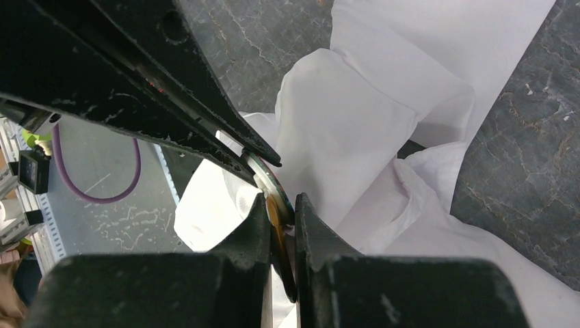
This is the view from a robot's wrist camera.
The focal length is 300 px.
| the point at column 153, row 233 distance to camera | 0.454 metres |
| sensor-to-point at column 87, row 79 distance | 0.073 metres |
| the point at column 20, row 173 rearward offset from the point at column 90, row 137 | 0.081 metres |
